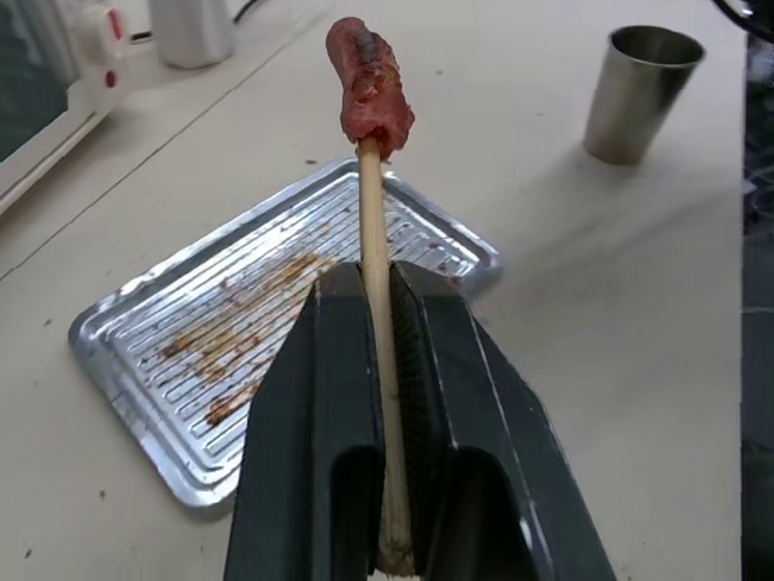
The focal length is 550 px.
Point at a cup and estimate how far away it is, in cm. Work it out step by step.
Pixel: (623, 95)
Opposite edges: (591, 155), (666, 30)
Size in pixels = √((666 - 591)² + (155 - 30)²) = 146 px
True size ≈ 9.6 cm
Depth = focal length · true size / size in pixels = 550 · 9.6 / 146 = 36.2 cm
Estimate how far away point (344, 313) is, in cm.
7.6
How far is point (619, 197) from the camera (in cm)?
35.7
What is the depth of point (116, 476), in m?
0.249
